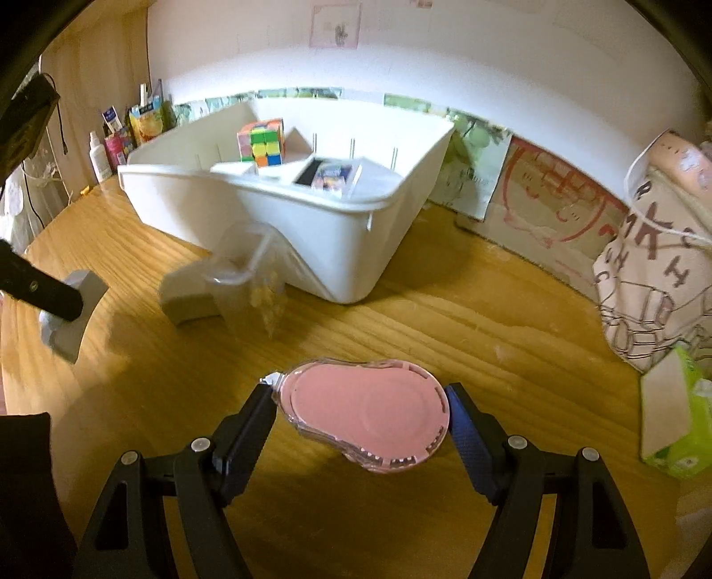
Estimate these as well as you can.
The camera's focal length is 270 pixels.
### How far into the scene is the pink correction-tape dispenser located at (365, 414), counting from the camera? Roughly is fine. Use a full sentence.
From the lens, the pink correction-tape dispenser located at (365, 414) is about 0.11 m away.

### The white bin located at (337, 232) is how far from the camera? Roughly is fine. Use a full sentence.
Measured from the camera, the white bin located at (337, 232) is 0.13 m away.

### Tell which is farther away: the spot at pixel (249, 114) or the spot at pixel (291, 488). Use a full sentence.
Depth comparison of the spot at pixel (249, 114) and the spot at pixel (291, 488): the farther is the spot at pixel (249, 114).

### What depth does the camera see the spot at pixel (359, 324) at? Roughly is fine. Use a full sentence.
Along the camera's viewing axis, the spot at pixel (359, 324) is 0.18 m out.

